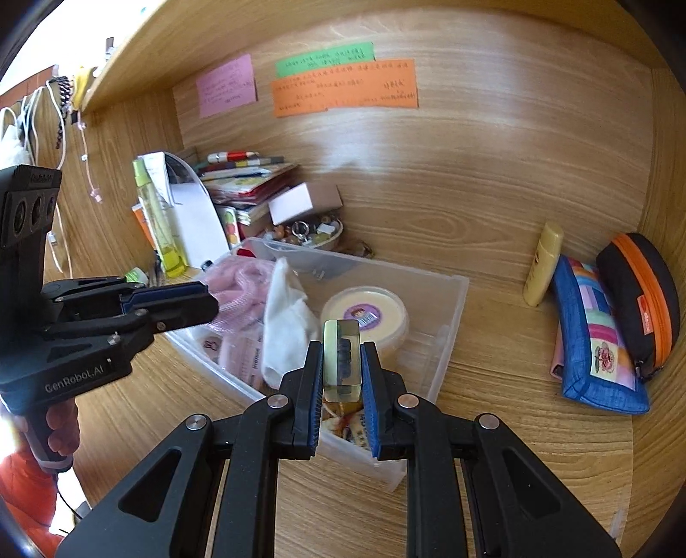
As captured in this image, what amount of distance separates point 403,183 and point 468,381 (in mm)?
245

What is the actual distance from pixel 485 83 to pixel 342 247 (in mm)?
298

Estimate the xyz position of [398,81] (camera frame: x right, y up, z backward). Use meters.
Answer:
(0.070, 0.237, -0.236)

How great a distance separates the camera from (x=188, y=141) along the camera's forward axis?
0.428 m

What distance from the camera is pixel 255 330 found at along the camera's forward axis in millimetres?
203

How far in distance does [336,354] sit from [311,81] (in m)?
0.345

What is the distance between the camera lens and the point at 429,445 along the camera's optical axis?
0.197 ft

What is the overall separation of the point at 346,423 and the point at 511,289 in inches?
10.83

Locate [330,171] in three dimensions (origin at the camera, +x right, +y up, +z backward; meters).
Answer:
(-0.012, 0.162, -0.351)

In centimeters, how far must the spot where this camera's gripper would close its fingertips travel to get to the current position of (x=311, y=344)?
2.1

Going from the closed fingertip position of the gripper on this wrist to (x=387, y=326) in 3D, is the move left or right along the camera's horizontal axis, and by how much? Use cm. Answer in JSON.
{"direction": "right", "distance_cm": 3.4}

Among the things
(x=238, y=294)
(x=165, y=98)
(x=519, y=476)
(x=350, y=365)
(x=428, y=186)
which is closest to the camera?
(x=519, y=476)

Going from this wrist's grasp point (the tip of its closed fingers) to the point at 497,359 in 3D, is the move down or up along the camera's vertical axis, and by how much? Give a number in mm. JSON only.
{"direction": "down", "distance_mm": 38}

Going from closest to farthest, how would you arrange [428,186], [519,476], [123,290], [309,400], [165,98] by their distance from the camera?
[519,476]
[309,400]
[123,290]
[428,186]
[165,98]

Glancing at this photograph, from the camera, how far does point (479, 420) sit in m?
0.067

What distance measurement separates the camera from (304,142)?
0.341 metres

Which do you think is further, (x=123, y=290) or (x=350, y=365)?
(x=123, y=290)

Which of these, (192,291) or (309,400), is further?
(192,291)

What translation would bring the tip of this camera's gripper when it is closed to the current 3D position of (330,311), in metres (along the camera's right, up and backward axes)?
(-0.008, 0.016, -0.080)

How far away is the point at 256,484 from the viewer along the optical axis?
4.6 centimetres

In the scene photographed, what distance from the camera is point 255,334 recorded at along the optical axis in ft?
0.659

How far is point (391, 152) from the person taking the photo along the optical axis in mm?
298

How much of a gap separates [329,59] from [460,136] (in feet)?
0.628

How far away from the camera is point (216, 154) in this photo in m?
0.361

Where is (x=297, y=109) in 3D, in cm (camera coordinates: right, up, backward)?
(-5.9, 24.9, -31.1)

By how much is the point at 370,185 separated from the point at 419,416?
0.319 metres
